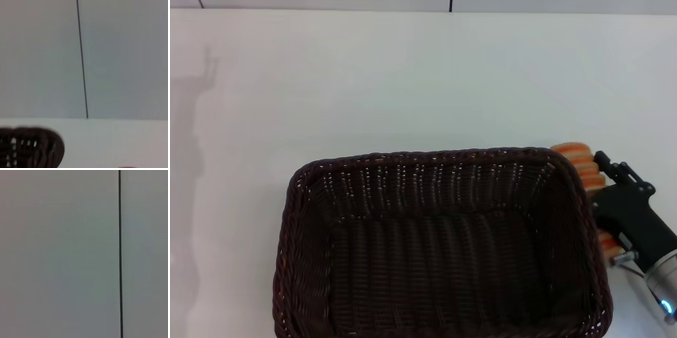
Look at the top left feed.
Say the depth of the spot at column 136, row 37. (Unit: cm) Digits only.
50.6
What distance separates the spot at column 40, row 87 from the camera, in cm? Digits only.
60.5
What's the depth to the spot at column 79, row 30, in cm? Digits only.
52.6
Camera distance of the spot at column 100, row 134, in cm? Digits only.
52.9
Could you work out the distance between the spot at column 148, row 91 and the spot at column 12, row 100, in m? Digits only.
0.391
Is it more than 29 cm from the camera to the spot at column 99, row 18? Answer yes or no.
yes
